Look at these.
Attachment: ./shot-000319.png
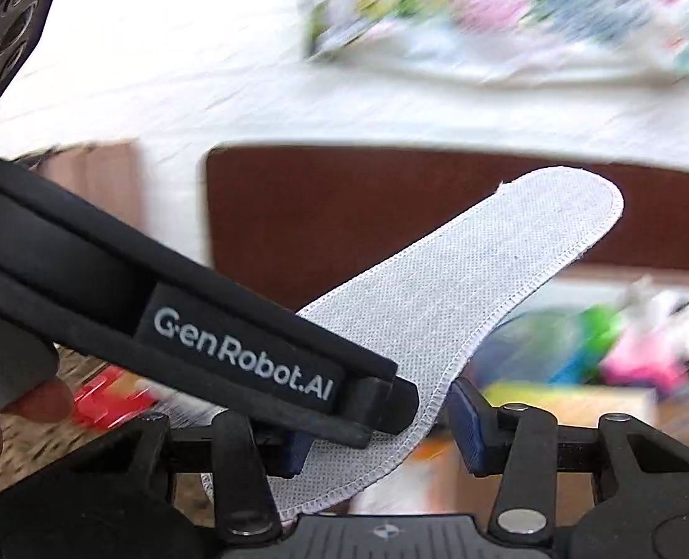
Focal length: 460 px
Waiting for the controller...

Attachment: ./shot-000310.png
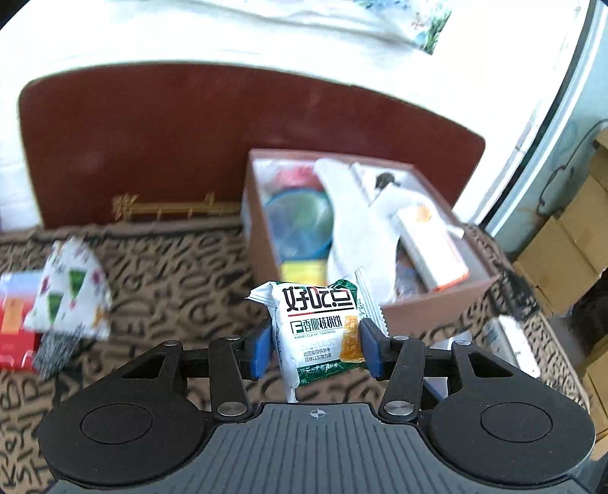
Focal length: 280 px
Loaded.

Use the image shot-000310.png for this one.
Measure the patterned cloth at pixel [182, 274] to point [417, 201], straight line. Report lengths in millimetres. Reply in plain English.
Roughly 341 mm in a straight line.

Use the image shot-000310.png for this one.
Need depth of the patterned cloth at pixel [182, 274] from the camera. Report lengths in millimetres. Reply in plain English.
Depth: 338 mm.

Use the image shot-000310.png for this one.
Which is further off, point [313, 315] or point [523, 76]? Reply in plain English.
It would be point [523, 76].

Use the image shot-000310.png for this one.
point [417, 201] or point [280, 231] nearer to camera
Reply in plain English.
Point [280, 231] is closest.

